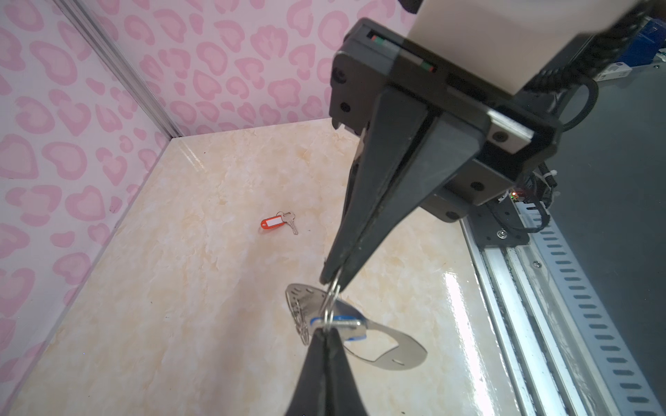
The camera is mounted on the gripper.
Input: Give me the depth of the red-orange key seen at (276, 223).
(A) 17 in
(B) 8 in
Output: A
Input: Tell me the distance between the camera and the blue key tag seen at (348, 324). Roughly is fine.
Output: 4 in
Input: Would the spot at (271, 99) be more than 34 in from the camera in this shot?
(A) No
(B) Yes
Output: A
Input: The spot at (336, 261) — depth?
(A) 2 in
(B) 6 in
(C) 4 in
Output: C
